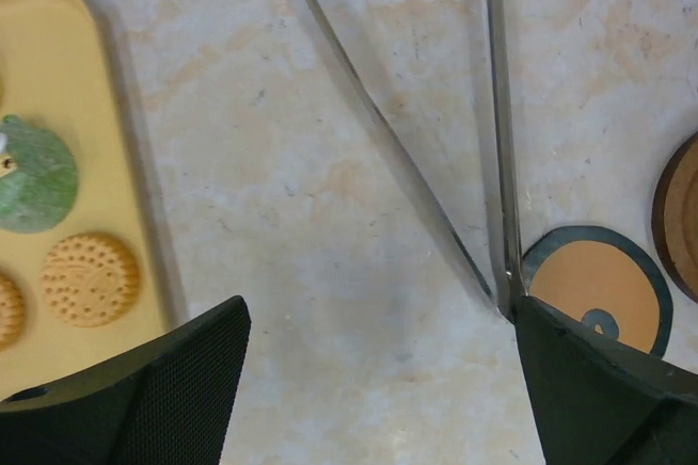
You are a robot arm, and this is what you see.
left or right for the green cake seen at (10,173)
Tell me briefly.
Left.
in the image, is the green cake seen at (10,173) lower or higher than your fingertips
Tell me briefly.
The green cake seen at (10,173) is higher in the image.
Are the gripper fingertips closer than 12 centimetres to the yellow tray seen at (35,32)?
nope
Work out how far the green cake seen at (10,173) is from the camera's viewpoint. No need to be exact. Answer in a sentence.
It's roughly 21 centimetres from the lens.
